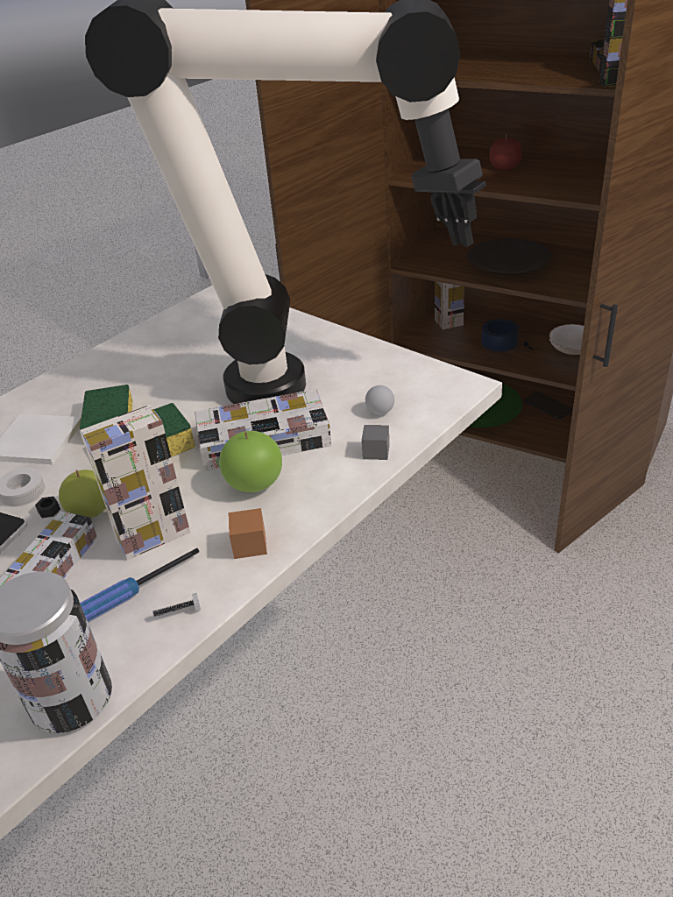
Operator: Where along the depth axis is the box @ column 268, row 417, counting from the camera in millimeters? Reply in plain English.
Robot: 1105 millimetres or so.
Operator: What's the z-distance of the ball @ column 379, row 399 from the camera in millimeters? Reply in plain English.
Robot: Roughly 1130 millimetres.
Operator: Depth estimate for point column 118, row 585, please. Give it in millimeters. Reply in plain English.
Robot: Somewhere near 898 millimetres.
